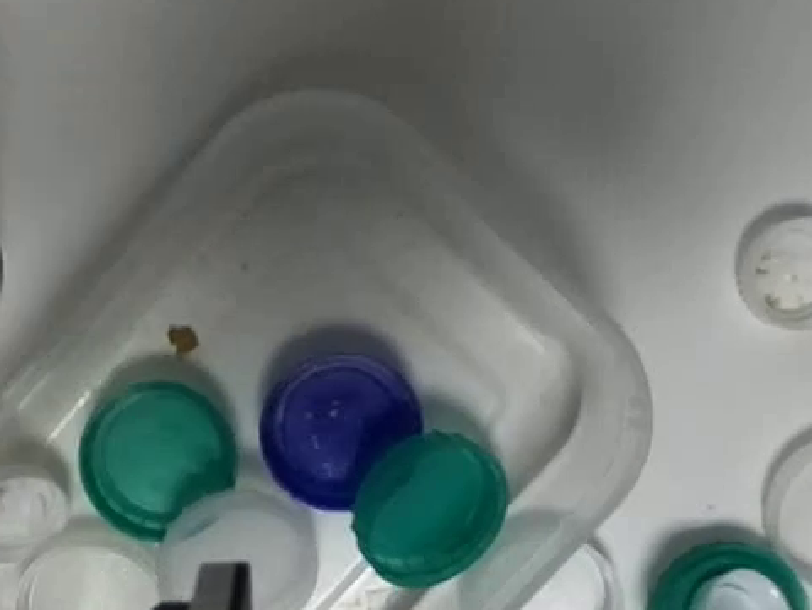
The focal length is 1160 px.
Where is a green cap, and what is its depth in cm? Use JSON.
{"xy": [431, 507], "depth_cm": 27.0}
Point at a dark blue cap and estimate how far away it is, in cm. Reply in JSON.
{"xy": [340, 411], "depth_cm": 29.1}
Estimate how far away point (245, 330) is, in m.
0.296
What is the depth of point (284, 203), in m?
0.290
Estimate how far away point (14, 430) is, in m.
0.299
